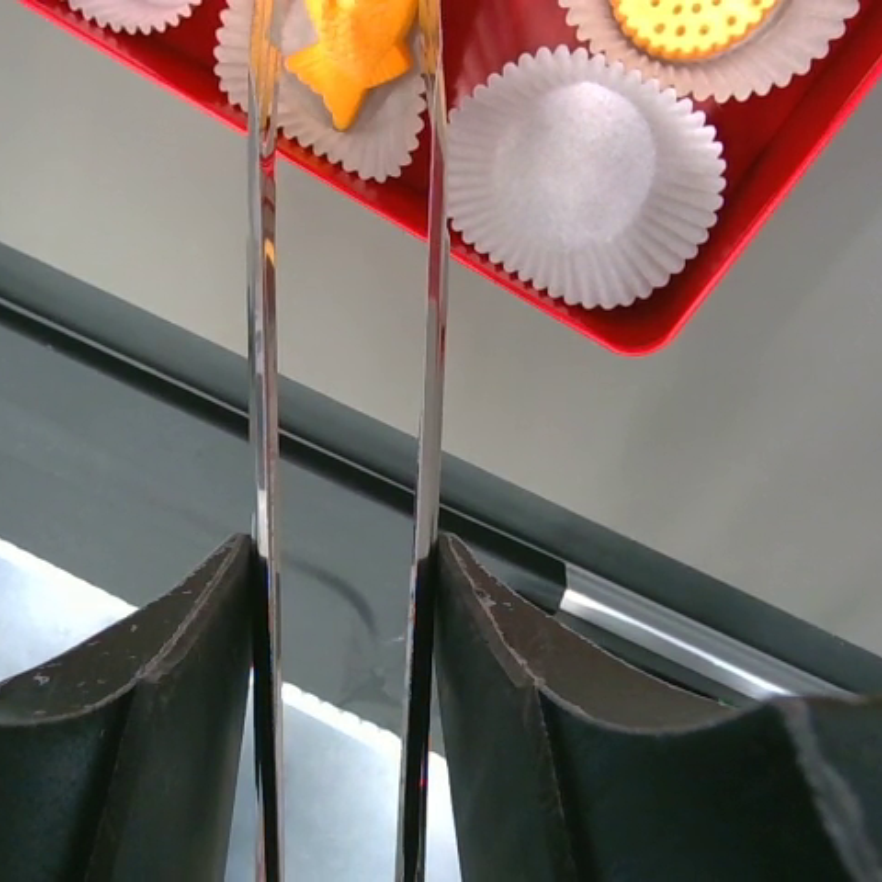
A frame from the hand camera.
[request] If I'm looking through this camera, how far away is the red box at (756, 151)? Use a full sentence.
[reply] The red box is at a depth of 21.0cm.
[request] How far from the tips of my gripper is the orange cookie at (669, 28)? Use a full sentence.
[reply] The orange cookie at (669, 28) is located 17.0cm from the end effector's fingertips.
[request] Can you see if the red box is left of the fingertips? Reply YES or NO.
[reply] NO.
